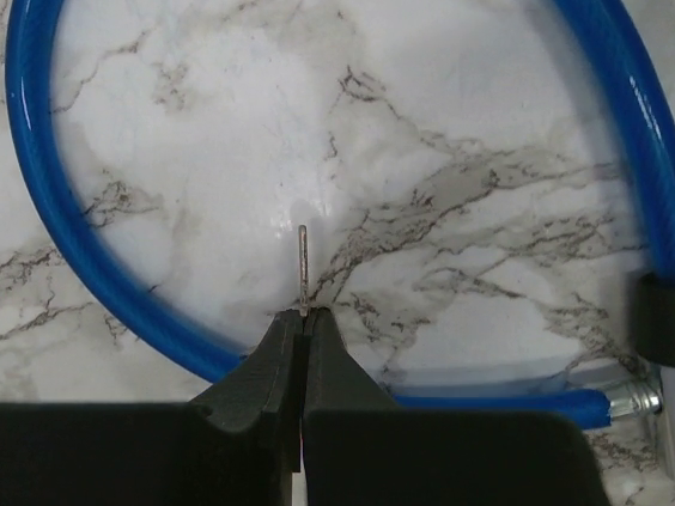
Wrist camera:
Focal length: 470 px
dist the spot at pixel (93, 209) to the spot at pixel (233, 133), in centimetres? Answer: The segment joining the spot at pixel (93, 209) and the spot at pixel (233, 133) has a length of 5.9 centimeters.
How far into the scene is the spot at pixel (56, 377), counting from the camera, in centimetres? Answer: The spot at pixel (56, 377) appears at a camera distance of 18.0 centimeters.
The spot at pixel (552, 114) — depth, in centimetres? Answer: The range from the camera to the spot at pixel (552, 114) is 13.9 centimeters.
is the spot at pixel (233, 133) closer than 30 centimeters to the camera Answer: yes
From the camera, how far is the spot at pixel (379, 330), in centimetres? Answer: The spot at pixel (379, 330) has a depth from the camera of 15.9 centimeters.
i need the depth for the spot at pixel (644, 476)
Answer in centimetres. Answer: The picture puts the spot at pixel (644, 476) at a depth of 15.6 centimeters.
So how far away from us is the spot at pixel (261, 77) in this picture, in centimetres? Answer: Measured from the camera, the spot at pixel (261, 77) is 14.9 centimeters away.
